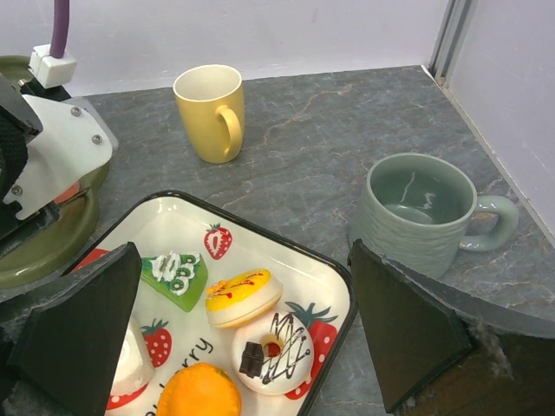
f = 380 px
Depth-wise, along the approach, the white donut lies in front of the fingers by 35 mm.
Depth-wise, along the approach, the green slice lies in front of the fingers by 87 mm.
